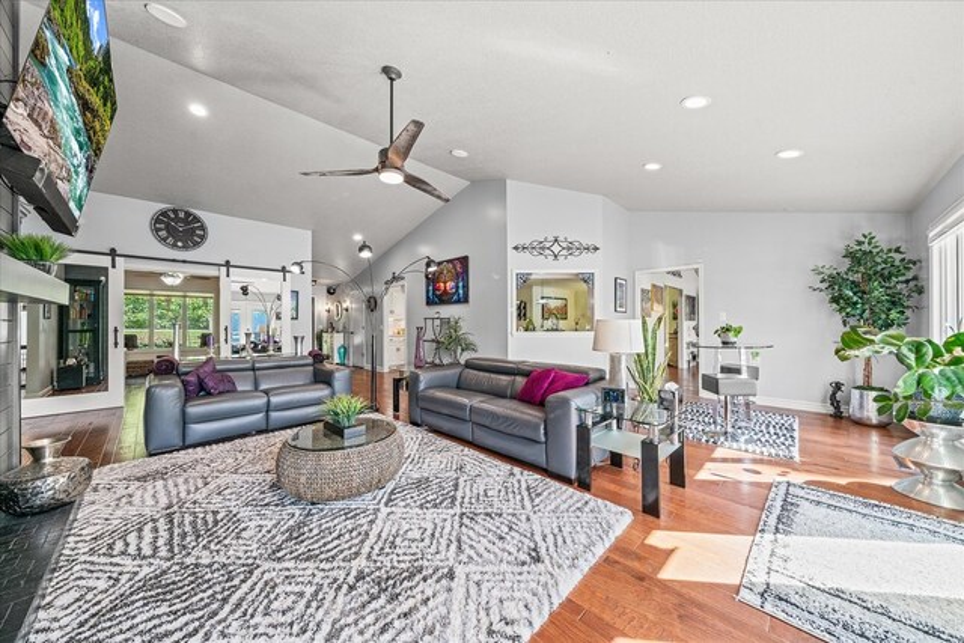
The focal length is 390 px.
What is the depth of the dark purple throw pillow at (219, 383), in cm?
392.9
